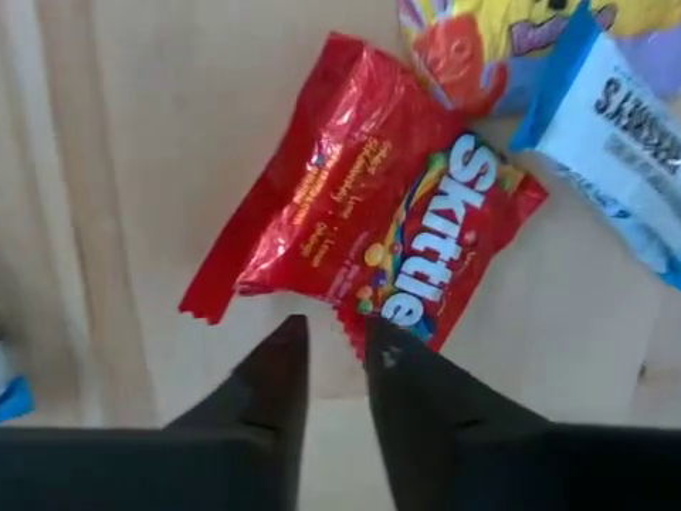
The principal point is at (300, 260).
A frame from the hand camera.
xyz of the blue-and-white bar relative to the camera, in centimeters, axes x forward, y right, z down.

(11.1, 8.2, -3.0)

